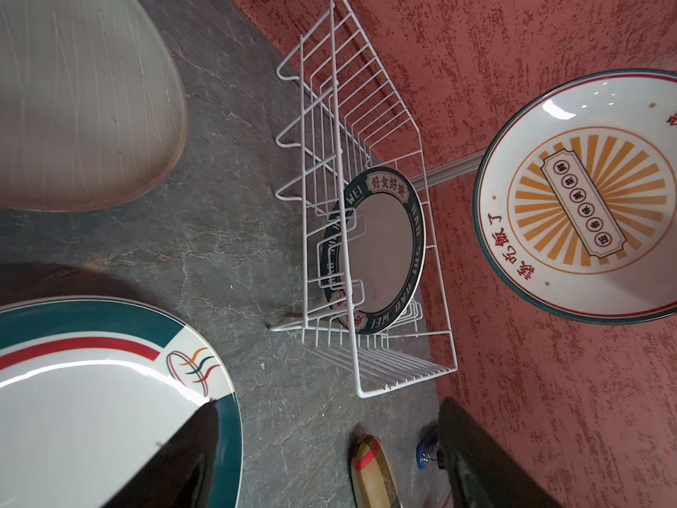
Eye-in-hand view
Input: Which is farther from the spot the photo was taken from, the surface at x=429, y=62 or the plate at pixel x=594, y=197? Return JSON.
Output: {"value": "surface at x=429, y=62"}
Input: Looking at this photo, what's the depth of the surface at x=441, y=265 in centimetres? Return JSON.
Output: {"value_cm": 84.3}
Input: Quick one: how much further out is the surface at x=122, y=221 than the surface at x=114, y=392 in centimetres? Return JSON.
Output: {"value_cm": 3.2}
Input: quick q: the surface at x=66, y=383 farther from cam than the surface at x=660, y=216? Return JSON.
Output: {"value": false}
